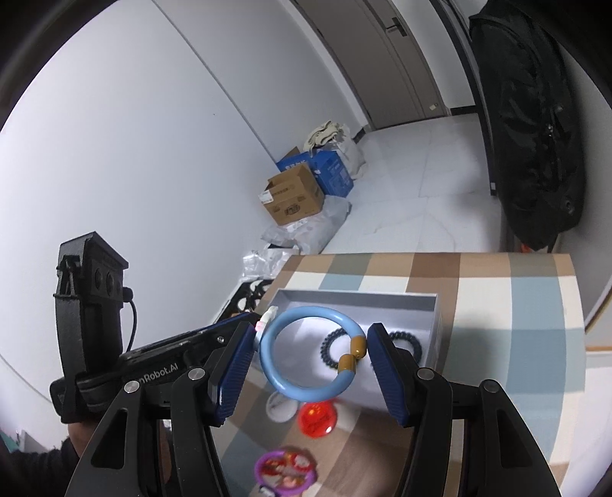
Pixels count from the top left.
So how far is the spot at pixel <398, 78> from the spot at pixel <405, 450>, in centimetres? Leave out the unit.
250.4
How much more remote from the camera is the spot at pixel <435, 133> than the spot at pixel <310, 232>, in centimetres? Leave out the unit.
39.8
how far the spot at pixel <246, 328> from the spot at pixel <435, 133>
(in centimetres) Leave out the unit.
204.1
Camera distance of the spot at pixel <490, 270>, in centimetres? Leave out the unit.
21.0
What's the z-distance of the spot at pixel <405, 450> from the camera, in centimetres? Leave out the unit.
14.0
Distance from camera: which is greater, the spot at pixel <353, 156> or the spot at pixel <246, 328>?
spot at pixel <353, 156>
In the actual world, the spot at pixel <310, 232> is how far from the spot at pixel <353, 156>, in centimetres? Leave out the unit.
74.3
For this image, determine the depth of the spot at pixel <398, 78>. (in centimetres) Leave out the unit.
158.3
